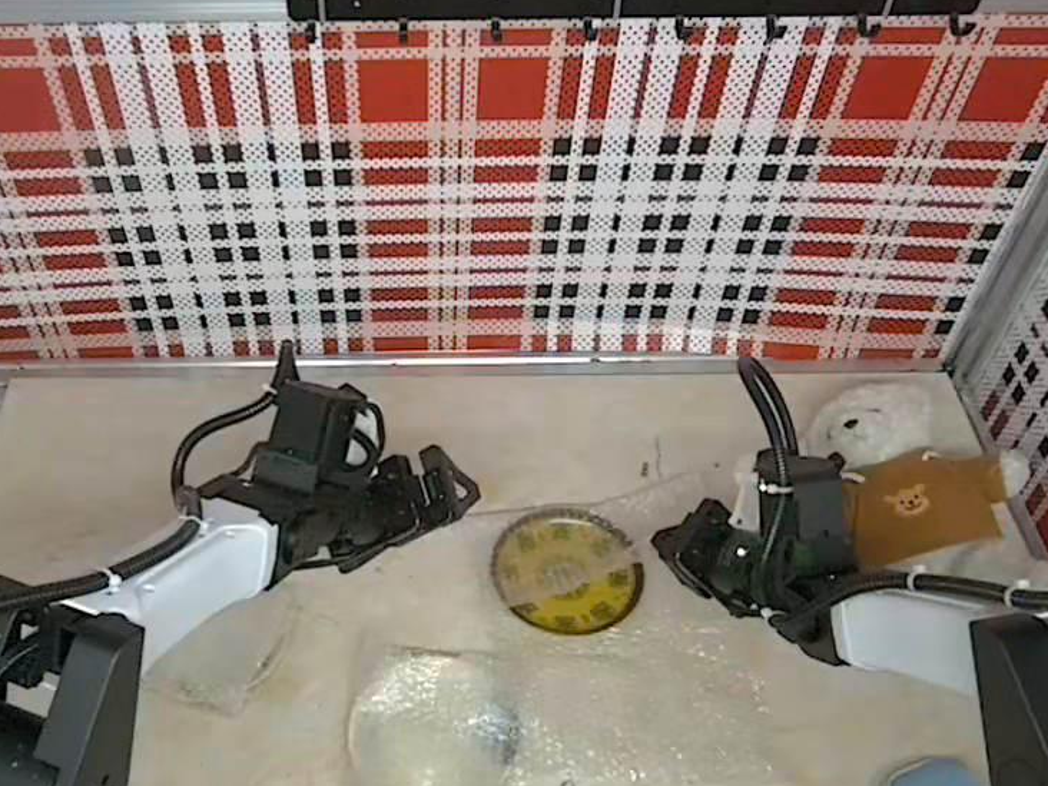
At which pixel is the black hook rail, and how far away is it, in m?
(680, 5), 0.904 m
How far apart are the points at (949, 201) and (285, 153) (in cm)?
70.2
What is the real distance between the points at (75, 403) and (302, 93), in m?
0.459
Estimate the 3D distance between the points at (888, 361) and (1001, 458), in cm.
31.3
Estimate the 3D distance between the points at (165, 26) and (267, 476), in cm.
46.3
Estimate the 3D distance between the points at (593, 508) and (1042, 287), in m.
0.545
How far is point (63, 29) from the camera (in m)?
0.950
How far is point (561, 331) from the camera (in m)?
1.273
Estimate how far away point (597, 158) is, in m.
1.077
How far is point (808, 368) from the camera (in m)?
1.250
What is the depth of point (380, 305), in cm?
124.2
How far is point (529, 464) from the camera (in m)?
1.136
